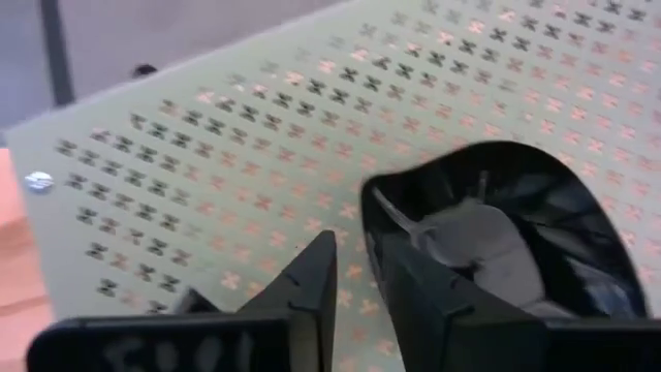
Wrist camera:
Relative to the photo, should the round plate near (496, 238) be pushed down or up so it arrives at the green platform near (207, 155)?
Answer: Up.
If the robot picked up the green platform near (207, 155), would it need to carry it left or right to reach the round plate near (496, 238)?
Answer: Right.
